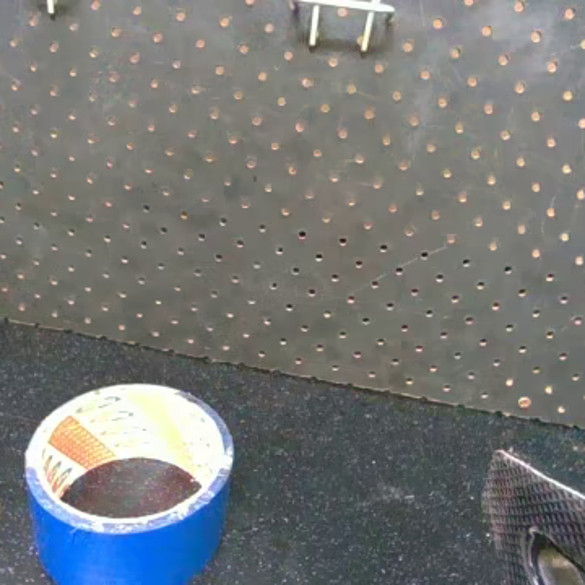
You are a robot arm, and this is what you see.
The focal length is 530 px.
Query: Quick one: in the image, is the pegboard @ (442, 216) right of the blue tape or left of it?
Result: right
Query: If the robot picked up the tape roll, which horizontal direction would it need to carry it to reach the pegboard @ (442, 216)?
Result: right
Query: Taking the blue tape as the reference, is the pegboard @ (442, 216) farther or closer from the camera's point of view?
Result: farther
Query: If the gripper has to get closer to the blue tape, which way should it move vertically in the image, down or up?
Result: down
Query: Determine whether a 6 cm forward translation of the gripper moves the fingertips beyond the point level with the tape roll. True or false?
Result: false
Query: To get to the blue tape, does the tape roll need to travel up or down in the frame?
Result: down
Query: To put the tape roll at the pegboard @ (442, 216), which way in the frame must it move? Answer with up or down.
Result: up
